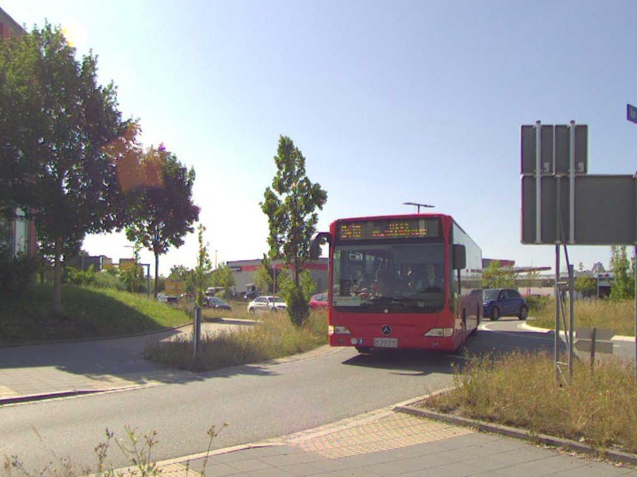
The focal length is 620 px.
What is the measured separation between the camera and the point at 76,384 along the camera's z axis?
8938 mm

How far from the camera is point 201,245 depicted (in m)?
43.1

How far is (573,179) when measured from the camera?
8754mm

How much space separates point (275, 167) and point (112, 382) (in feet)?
38.2

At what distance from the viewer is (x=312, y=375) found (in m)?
10.0

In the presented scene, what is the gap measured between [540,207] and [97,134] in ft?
39.3

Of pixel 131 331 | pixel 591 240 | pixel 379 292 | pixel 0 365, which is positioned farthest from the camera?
pixel 131 331

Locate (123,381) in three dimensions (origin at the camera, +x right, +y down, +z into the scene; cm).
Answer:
(-319, 224, 975)

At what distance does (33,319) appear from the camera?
632 inches

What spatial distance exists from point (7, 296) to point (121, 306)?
3.79 metres

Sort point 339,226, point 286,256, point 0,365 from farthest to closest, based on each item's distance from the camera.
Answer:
point 286,256 → point 339,226 → point 0,365

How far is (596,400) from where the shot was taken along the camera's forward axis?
6215 mm

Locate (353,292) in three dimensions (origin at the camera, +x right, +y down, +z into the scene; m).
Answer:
(0.69, 1.07, 12.96)

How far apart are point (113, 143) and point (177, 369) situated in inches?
330

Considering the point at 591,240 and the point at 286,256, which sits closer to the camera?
the point at 591,240

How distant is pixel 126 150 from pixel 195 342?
6790 mm

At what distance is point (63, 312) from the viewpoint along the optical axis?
668 inches

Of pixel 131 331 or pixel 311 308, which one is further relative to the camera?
pixel 311 308

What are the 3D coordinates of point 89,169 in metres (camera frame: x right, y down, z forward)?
(-6.00, -1.75, 15.79)

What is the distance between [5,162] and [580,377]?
13.7m

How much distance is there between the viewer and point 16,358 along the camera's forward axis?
37.0 feet

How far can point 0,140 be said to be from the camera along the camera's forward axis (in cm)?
1474

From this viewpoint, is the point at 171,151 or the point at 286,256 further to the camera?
the point at 171,151
